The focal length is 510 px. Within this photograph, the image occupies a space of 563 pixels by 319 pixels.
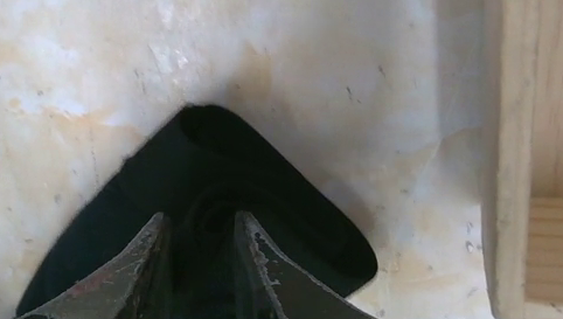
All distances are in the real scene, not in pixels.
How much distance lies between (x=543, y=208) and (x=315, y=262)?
6.9 cm

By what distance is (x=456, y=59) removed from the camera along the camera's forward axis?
0.145 m

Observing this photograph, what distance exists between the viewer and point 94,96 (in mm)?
186

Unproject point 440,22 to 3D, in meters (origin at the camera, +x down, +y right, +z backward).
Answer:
(-0.037, 0.042, -0.142)

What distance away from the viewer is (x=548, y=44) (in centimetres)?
13.4

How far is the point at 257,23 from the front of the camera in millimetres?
156

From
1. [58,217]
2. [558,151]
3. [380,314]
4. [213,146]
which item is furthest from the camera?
[58,217]

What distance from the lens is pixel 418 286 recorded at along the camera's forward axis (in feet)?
0.596

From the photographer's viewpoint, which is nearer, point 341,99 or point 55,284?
point 341,99

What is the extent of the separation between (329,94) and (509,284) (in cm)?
7.3

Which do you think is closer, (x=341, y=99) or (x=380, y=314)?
(x=341, y=99)

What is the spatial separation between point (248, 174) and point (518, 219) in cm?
8.5

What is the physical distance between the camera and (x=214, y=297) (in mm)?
182

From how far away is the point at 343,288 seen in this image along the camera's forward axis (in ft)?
0.585

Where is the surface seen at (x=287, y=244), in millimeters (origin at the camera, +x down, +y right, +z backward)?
(29, 2, -172)

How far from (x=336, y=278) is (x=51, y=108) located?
0.421 feet

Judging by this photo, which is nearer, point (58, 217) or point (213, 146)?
point (213, 146)

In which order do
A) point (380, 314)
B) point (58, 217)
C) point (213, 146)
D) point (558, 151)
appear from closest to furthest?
1. point (558, 151)
2. point (213, 146)
3. point (380, 314)
4. point (58, 217)

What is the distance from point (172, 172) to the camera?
170 mm

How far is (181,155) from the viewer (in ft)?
0.550

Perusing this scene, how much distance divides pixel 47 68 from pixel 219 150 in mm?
80

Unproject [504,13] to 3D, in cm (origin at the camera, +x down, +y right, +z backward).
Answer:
(-2.6, 3.8, -9.3)
